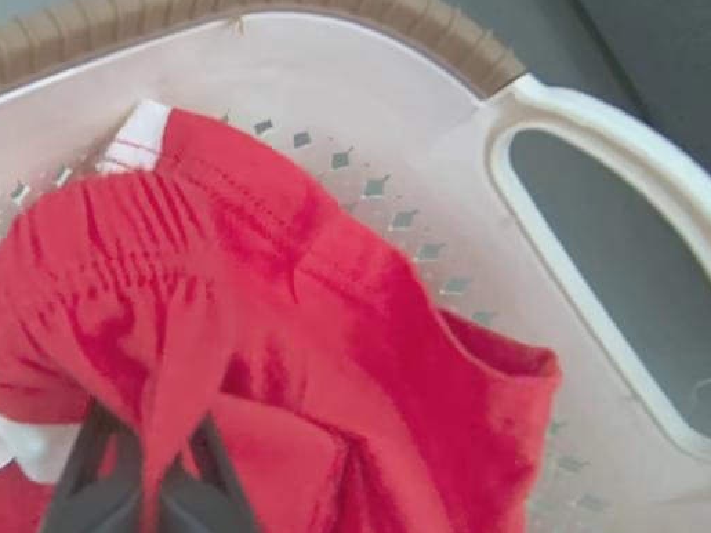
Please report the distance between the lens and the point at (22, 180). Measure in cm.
15.9 centimetres from the camera.
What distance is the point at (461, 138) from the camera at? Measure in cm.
Somewhere near 17.1 centimetres.
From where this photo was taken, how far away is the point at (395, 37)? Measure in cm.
I'd say 16.0 centimetres.
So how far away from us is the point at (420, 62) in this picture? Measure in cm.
16.3 centimetres from the camera.
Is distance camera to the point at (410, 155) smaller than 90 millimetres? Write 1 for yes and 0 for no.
0
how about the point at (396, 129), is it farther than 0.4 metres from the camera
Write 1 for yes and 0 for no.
0
